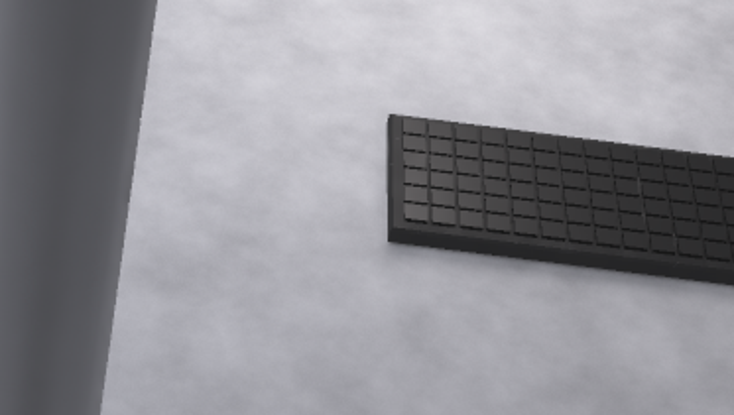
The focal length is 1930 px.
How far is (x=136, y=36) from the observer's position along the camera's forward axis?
1.507 ft

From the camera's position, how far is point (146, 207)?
1320 mm

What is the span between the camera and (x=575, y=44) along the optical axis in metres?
1.551

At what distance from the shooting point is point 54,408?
539 mm

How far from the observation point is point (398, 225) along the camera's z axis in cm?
132.8

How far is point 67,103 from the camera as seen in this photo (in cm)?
46.2

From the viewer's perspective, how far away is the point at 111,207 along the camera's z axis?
1.625 feet

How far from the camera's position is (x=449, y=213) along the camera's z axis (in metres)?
1.342

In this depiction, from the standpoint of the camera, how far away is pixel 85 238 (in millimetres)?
497
